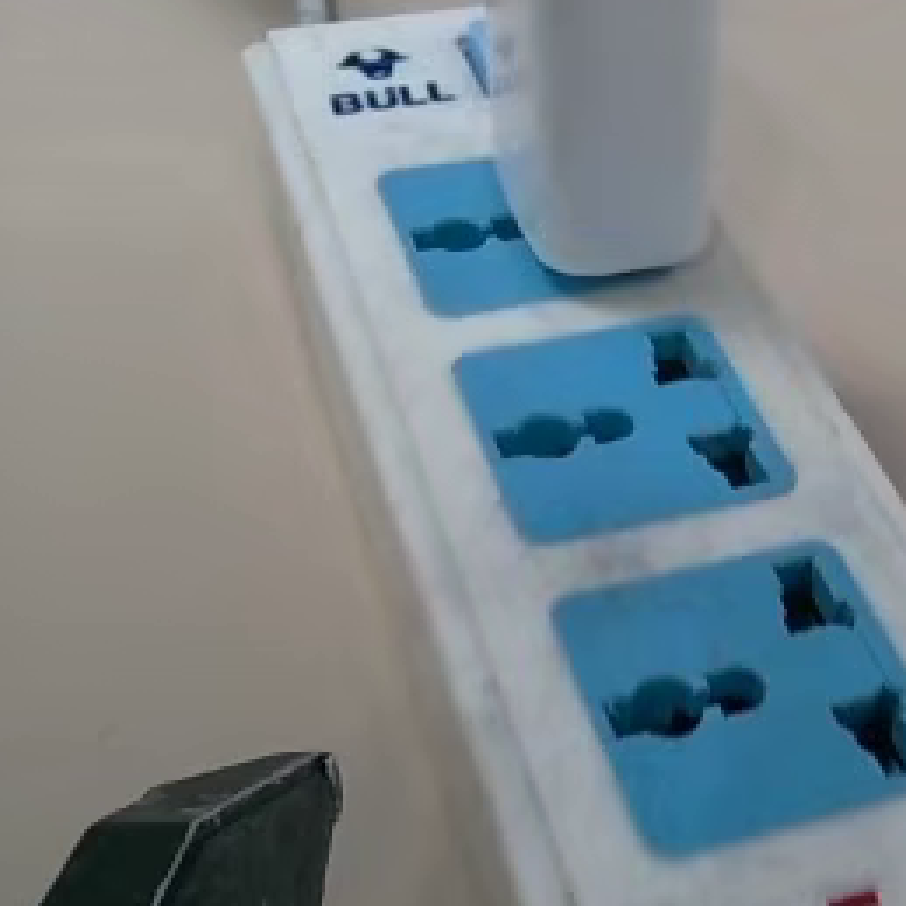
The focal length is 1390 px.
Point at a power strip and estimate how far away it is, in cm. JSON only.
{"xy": [788, 841], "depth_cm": 13.1}
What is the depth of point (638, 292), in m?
0.184
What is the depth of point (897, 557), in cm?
15.6
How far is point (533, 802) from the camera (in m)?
0.133
